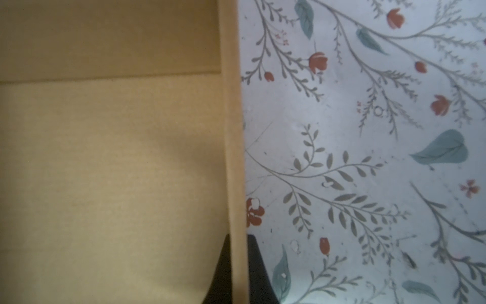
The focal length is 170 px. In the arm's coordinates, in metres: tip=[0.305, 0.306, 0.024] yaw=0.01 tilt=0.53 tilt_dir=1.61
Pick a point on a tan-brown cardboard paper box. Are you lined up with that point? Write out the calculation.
Tan-brown cardboard paper box: pixel (122, 181)
Where the gripper would land: (242, 242)
Offset right in the picture: about -0.068 m
Offset up in the picture: about 0.034 m
Picture right, in the arm's axes = (cos(yaw), sin(yaw)) = (cos(0.01), sin(0.01)) = (1.000, 0.010)
Picture up, in the arm's axes = (-sin(yaw), cos(yaw)) = (-0.010, 1.000)
Move = offset right * picture right + offset up * picture up = -0.068 * (1.000, 0.010) + 0.034 * (-0.010, 1.000) = (-0.068, 0.033) m
New position = tip + move = (0.305, 0.306) + (-0.068, 0.033) = (0.237, 0.339) m
Distance to move = sqrt((-0.068)^2 + 0.033^2) = 0.076 m
Lined up (within 0.02 m)? 0.076 >= 0.02, so no
